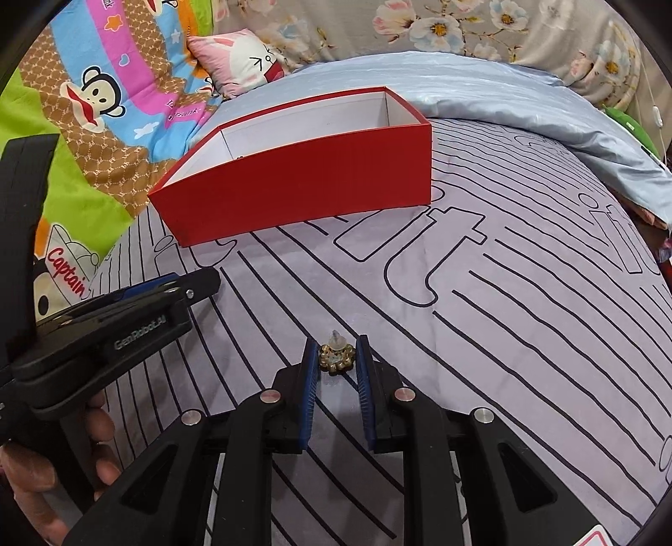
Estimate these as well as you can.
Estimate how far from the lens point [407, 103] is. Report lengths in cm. Roughly 18.4 centimeters
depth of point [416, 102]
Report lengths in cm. Roughly 30.0 centimeters
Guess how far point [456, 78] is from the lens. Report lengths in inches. Roughly 16.6 inches
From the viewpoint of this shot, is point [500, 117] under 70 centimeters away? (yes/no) Yes
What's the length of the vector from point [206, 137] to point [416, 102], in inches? Roughly 11.6 inches
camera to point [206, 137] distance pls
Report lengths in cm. Roughly 25.6 centimeters
